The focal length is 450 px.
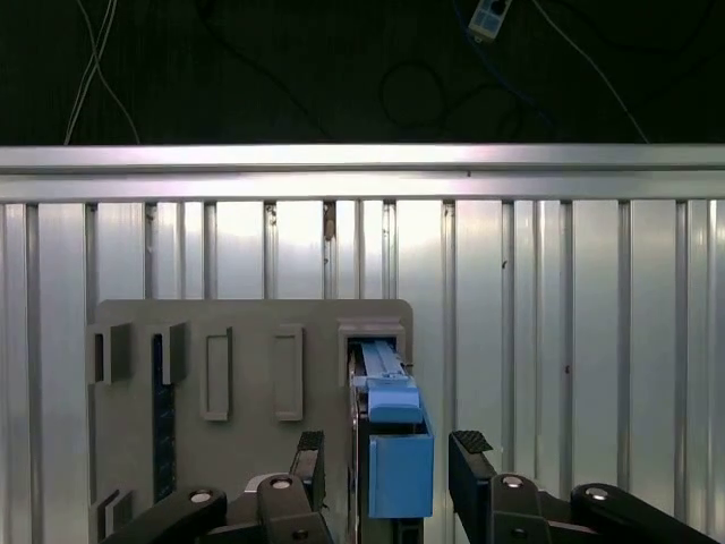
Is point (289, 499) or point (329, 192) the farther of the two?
point (329, 192)

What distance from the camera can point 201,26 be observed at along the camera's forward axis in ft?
3.67

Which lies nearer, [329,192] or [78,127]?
[329,192]

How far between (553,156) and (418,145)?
0.09 m

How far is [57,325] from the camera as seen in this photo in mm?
301

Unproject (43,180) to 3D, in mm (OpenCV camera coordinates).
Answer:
(-213, -65, 300)

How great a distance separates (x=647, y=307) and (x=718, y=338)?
0.175ft

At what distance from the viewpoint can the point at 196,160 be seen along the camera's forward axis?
0.30 meters

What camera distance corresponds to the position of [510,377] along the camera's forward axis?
1.001 feet

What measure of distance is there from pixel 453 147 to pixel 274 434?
8.81 inches

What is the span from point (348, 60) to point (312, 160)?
939 mm

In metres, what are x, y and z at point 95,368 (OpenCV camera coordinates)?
(-0.160, 0.056, 0.271)

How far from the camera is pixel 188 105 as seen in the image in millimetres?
1121

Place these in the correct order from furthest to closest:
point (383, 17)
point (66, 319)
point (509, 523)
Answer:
point (383, 17), point (66, 319), point (509, 523)

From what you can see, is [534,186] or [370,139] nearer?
[534,186]

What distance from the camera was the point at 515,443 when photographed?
0.30 m

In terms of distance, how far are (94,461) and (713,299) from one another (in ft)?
1.43

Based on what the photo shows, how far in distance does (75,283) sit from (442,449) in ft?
0.89

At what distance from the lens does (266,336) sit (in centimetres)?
29.3

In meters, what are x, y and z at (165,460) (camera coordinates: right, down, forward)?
(-0.122, 0.116, 0.281)

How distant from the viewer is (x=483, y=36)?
112.0 centimetres

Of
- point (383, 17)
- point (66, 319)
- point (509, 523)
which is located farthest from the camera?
point (383, 17)

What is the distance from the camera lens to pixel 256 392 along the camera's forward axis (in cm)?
29.3
